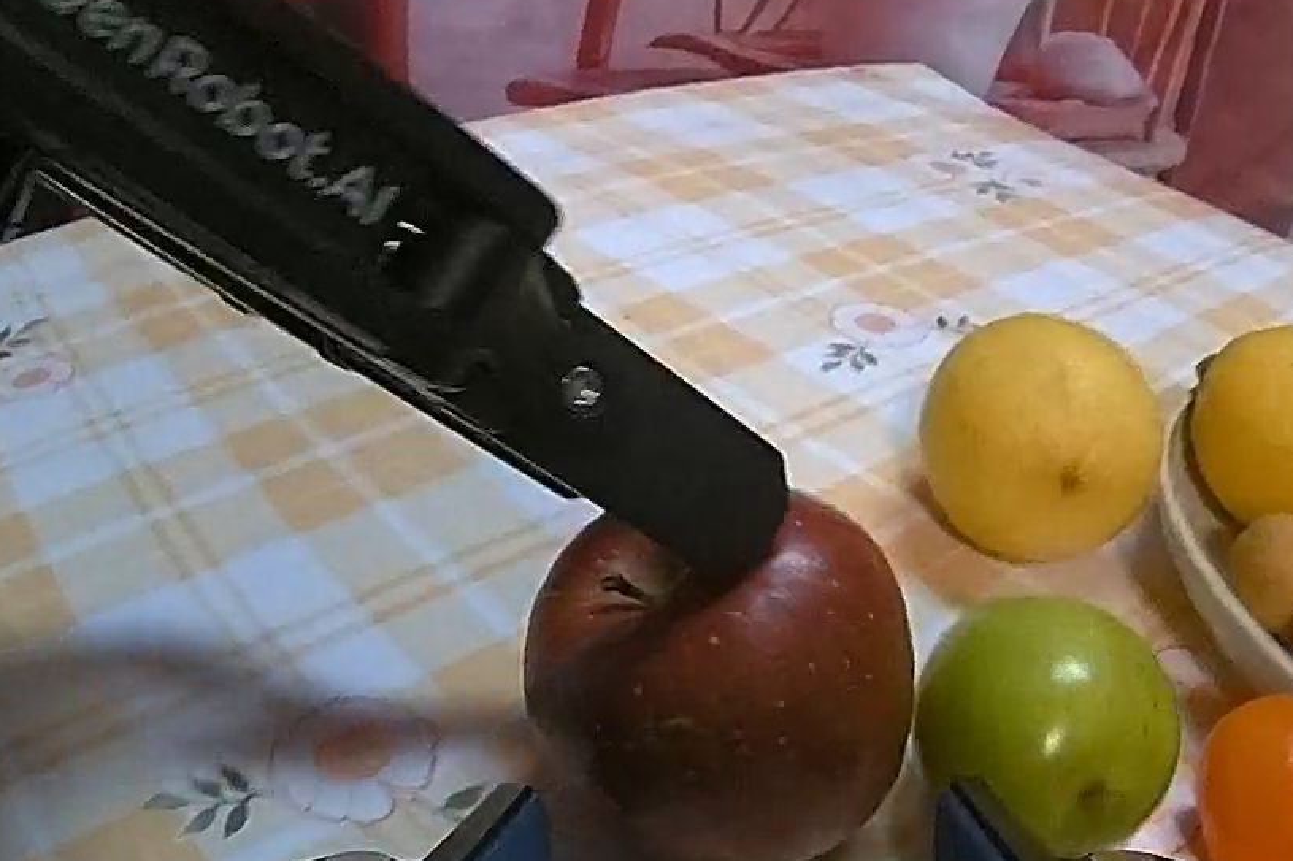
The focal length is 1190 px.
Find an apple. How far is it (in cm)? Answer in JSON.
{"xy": [735, 706], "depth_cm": 15.0}
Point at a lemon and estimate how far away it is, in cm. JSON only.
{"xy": [1036, 436], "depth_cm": 24.4}
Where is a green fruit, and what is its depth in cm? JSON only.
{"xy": [1052, 706], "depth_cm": 15.9}
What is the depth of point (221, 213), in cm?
8.2
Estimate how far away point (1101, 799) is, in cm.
15.9
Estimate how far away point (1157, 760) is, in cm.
16.3
